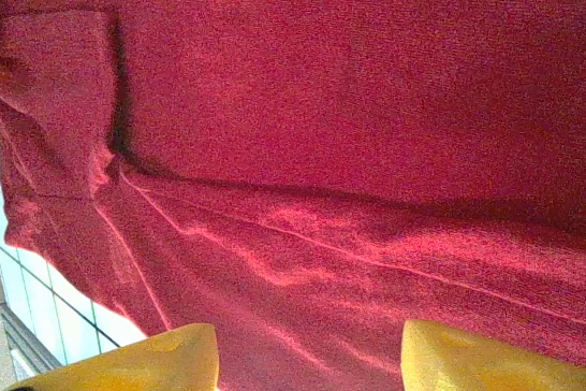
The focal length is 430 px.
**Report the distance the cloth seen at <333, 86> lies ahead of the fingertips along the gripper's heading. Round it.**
3 in forward.

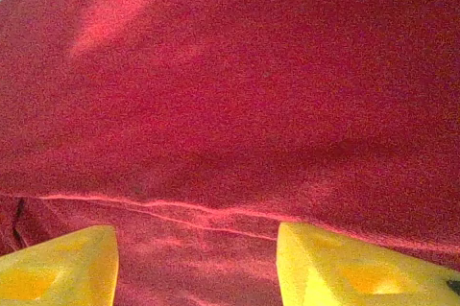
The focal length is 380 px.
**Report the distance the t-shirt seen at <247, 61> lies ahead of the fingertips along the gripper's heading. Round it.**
3 in forward.

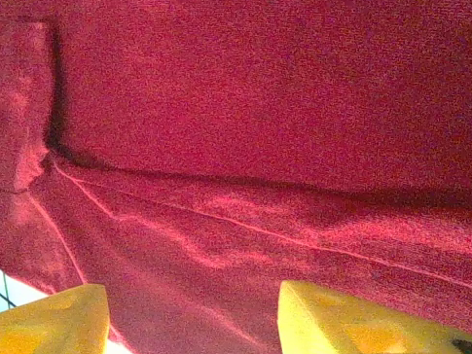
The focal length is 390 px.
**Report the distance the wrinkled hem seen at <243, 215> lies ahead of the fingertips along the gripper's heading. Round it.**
3 in forward.

